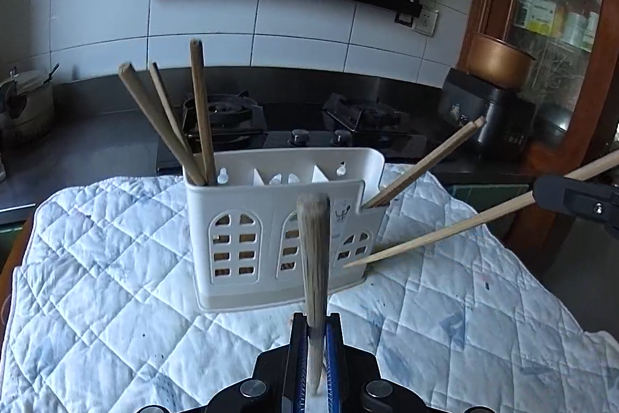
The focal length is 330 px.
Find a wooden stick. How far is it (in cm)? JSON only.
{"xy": [468, 130], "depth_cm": 23.5}
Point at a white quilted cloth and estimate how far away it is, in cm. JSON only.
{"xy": [107, 334], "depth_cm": 26.5}
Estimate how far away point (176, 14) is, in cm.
72.8
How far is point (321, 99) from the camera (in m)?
1.05
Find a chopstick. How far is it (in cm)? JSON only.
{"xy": [127, 74], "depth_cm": 11.9}
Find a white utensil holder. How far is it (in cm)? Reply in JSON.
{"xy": [244, 230], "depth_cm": 26.4}
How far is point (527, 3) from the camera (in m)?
0.82
